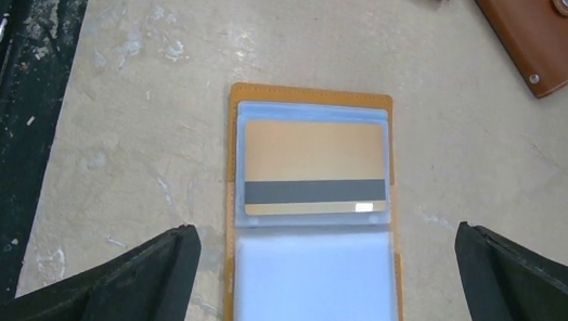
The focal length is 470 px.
What depth would a depth sensor at the camera report for the orange card located at (314, 166)?
a) 0.695 m b) 0.441 m c) 0.280 m d) 0.178 m
Answer:
c
How far into the scene is point (8, 41), counting from the camera?
a) 0.126 m b) 0.275 m c) 0.057 m
Answer:
b
For this image, determine the depth of the mustard-orange leather-like card holder located at (311, 229).
a) 0.171 m b) 0.277 m c) 0.106 m
Answer:
b
Can you tell if point (560, 78) is more than 0.6 m away from the camera?
a) No b) Yes
Answer:
a
what depth is point (127, 13) at
a) 0.496 m b) 0.283 m
Answer:
b
Can you tell how far point (452, 230) is from the camera?
a) 0.301 m b) 0.163 m
Answer:
a
distance from the mustard-orange leather-like card holder located at (311, 229) to the orange card located at (314, 166)?
a) 0.026 m b) 0.037 m
Answer:
b
Find the depth of point (114, 112).
a) 0.274 m b) 0.585 m c) 1.248 m
Answer:
a
